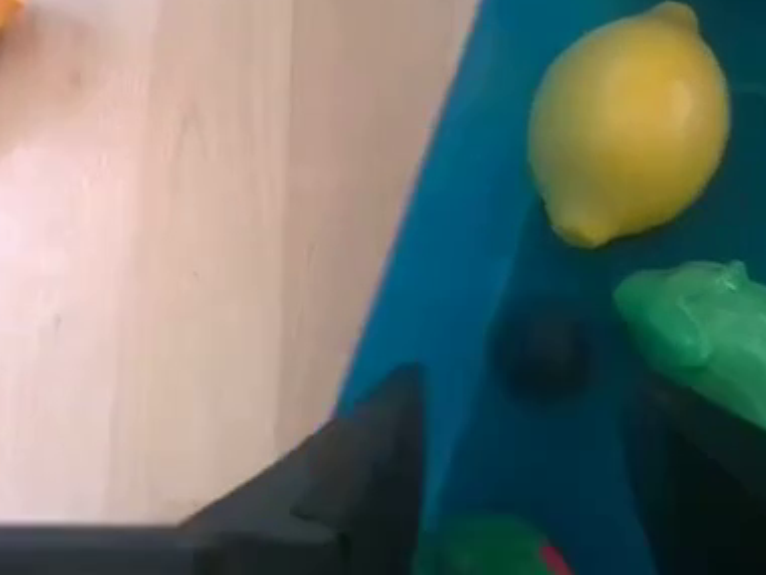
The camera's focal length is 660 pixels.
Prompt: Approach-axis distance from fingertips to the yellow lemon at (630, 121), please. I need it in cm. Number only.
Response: 4.2

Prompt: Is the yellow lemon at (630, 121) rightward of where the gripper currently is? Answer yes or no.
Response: yes

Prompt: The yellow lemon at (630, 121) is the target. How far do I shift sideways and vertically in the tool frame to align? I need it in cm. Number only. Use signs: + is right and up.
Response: (2.7, 4.2)

